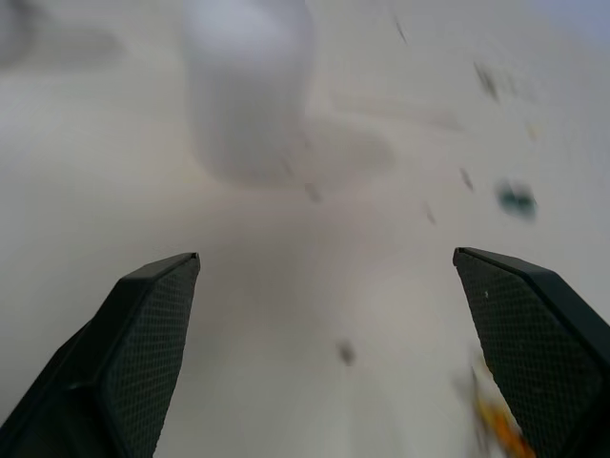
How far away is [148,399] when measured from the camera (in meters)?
0.07

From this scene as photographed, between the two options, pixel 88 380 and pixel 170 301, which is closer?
pixel 88 380

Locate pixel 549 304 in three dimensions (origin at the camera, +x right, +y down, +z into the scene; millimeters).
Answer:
(45, 14, 67)

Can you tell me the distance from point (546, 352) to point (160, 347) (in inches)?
2.85

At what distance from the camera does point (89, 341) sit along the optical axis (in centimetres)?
6.1

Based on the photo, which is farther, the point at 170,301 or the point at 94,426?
the point at 170,301

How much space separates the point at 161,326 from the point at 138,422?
1.7cm

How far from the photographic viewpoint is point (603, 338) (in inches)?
2.35

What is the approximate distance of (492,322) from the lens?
84mm

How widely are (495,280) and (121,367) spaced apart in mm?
76

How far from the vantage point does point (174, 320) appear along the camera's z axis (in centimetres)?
8.4

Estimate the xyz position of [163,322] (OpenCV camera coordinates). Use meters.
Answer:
(-0.028, 0.019, 0.077)

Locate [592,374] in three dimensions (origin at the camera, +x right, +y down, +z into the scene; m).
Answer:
(0.045, 0.022, 0.057)

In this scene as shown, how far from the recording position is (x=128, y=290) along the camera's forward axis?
0.234ft

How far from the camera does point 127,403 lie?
0.06m

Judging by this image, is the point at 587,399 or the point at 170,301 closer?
the point at 587,399

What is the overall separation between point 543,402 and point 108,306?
8.1 cm

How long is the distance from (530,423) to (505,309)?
0.071 feet

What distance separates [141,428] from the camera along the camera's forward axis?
0.07 m

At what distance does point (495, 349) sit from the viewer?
3.28 inches
